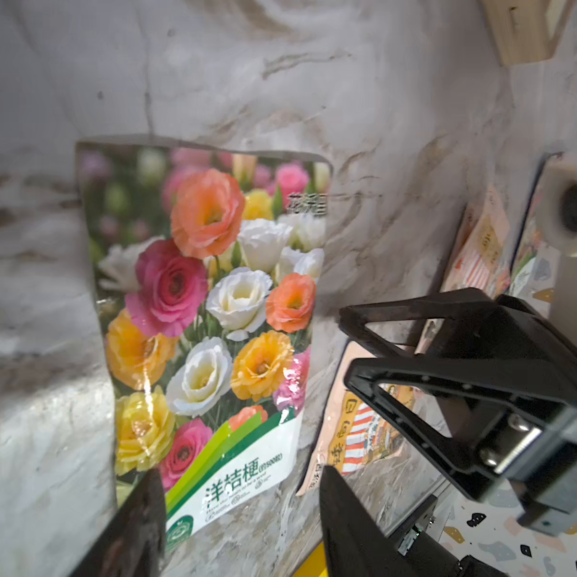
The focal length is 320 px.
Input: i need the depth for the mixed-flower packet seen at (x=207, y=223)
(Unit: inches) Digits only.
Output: 4.8
